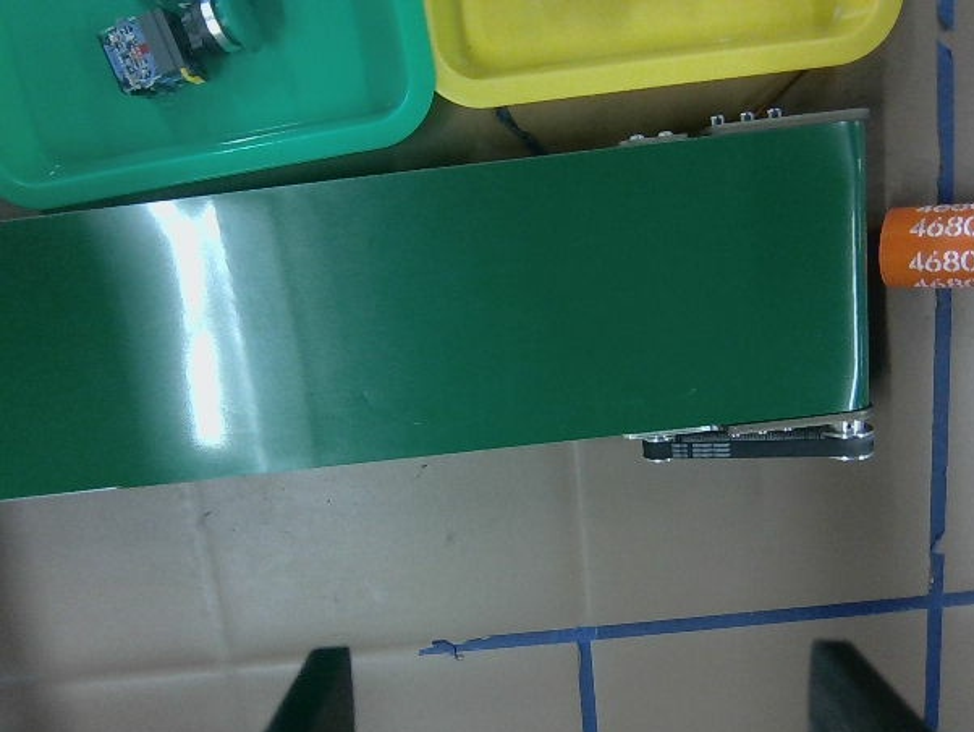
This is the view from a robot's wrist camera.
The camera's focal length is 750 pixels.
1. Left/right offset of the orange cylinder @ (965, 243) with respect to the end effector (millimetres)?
Probably 222 millimetres right.
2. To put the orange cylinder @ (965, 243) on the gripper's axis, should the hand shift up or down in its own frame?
Move the gripper up.
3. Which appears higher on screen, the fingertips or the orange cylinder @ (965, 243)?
The orange cylinder @ (965, 243) is higher in the image.
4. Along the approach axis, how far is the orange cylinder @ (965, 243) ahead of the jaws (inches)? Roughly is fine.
10 inches more.
